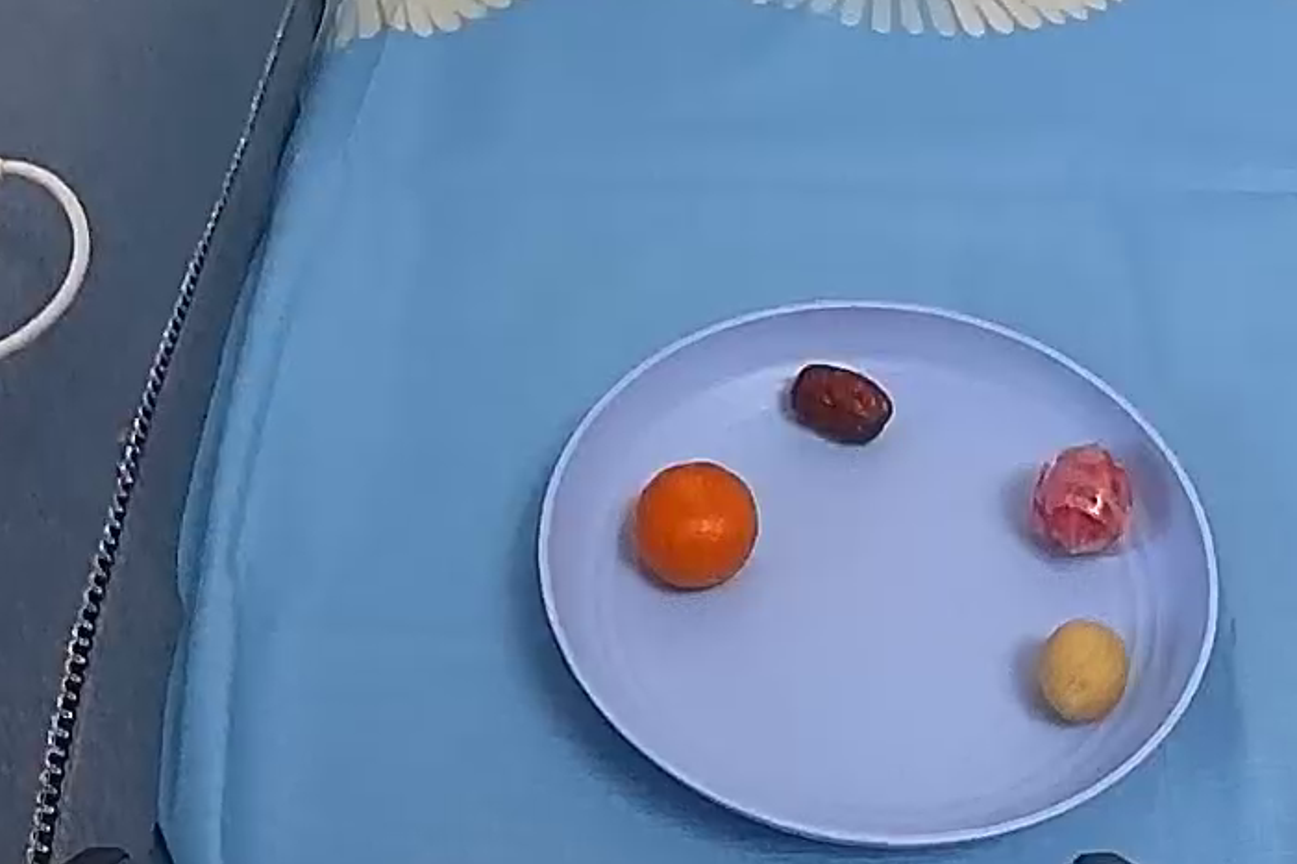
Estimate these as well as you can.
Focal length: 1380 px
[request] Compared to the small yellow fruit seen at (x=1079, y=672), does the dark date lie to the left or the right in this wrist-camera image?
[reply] left
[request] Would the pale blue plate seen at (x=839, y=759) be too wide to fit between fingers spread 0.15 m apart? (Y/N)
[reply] Y
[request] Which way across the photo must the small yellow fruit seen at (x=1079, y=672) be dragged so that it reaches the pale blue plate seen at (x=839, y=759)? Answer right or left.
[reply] left
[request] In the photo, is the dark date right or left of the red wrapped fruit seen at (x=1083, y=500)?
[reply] left
